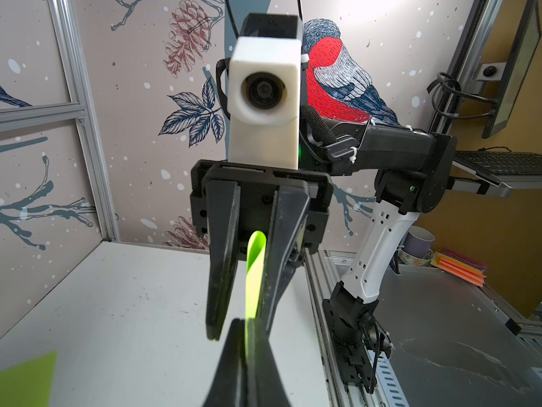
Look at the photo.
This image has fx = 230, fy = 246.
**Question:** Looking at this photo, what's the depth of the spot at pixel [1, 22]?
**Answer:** It's 41.3 cm away.

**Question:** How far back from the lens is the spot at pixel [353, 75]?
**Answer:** The depth is 62.7 cm.

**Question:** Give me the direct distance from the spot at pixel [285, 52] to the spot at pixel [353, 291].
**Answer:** That's roughly 49.4 cm.

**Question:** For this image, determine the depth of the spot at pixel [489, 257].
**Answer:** It's roughly 92.6 cm from the lens.

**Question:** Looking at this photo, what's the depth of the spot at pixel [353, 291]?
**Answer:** It's roughly 50.1 cm from the lens.

